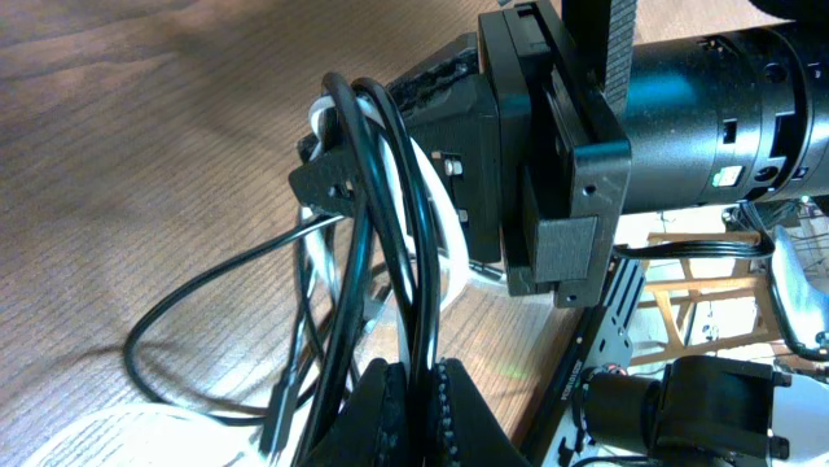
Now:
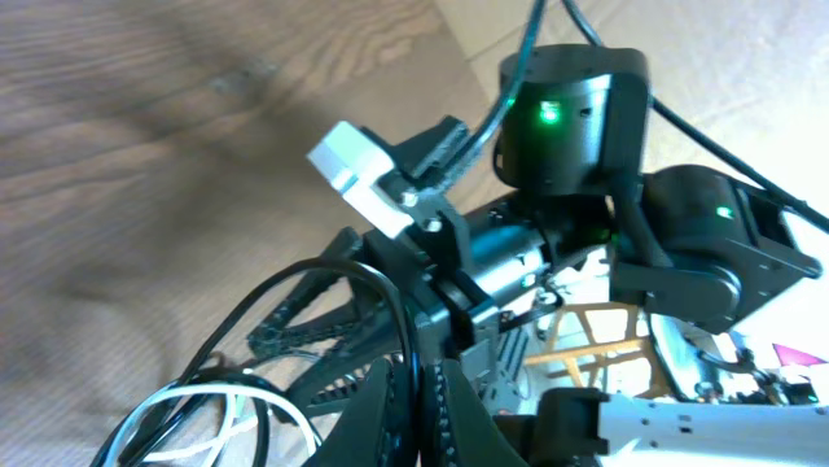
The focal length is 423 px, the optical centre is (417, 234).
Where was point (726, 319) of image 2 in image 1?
moved
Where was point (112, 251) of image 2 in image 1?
[134, 157]
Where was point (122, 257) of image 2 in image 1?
[148, 166]
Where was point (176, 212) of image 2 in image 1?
[217, 107]
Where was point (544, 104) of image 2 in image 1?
moved
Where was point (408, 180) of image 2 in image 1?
moved
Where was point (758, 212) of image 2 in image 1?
moved
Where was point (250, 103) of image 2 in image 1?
out of view
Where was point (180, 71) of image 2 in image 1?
out of view
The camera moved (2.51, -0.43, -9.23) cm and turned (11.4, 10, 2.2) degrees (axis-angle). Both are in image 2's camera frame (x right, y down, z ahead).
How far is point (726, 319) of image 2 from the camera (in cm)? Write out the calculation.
In image 1: it moved, so can't triangulate
Estimated depth ≈ 20.2 cm
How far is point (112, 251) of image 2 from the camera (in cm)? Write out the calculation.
In image 1: (134, 157)
Lens distortion: small
Without the rotation = (134, 157) rotated by (-11.4, -10, -2.2) degrees = (16, 251)
Parallax in x = 16 - 112 = -96 px
Pixels from centre = 16 - 417 = -401 px
Depth = (focal length · move right - pixels from centre · move ahead) / parallax = (423 · 2.51 - (-401) · (-9.23)) / (-96) = (1061.73 - 3701.23) / (-96) = -2639.5 / (-96) = 27.5 cm
